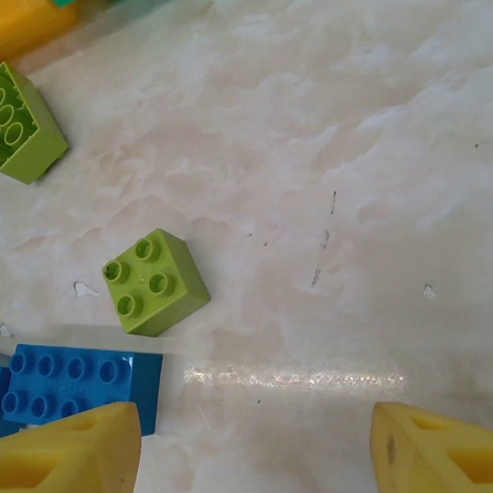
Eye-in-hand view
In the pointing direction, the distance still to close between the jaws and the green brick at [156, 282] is 7.9 cm.
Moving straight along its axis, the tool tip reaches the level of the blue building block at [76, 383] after 6.4 cm.
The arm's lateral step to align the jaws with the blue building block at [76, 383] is 7.0 cm left.
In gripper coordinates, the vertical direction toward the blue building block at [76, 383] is down.
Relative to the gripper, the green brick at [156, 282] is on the left.
